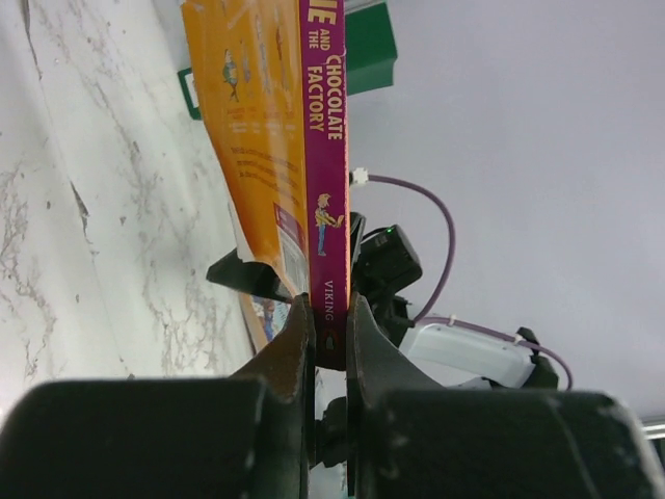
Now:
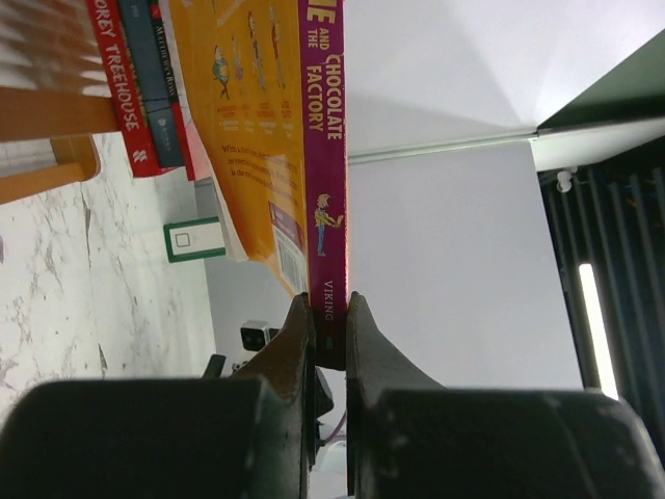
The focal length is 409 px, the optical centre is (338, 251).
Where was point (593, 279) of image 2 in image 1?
out of view
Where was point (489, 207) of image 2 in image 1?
[619, 16]
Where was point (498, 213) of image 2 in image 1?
[632, 23]
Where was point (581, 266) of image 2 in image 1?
out of view
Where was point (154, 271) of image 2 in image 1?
[167, 122]
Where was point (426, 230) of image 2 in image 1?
[523, 63]
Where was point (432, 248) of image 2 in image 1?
[532, 88]
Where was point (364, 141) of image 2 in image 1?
out of view
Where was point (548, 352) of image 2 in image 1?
out of view
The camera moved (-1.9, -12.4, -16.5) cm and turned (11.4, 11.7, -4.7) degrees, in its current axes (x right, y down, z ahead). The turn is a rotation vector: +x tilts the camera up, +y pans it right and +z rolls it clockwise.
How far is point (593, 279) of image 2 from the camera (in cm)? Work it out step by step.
Match in image 1: out of view, so can't triangulate
Estimated depth: about 253.6 cm
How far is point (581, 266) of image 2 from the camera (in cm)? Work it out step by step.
Match in image 1: out of view, so can't triangulate
Estimated depth: about 257.2 cm
